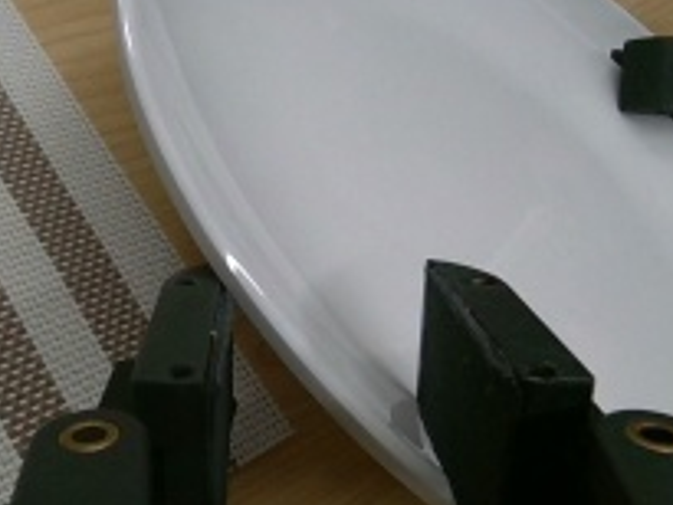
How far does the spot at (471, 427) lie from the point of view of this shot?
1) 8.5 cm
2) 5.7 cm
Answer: 1) 8.5 cm
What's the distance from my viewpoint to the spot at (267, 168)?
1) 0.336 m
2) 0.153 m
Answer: 2) 0.153 m
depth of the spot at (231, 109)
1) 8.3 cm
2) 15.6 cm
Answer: 2) 15.6 cm
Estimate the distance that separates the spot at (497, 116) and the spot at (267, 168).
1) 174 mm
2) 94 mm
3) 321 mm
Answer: 2) 94 mm
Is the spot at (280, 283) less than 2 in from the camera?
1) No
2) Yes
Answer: 1) No
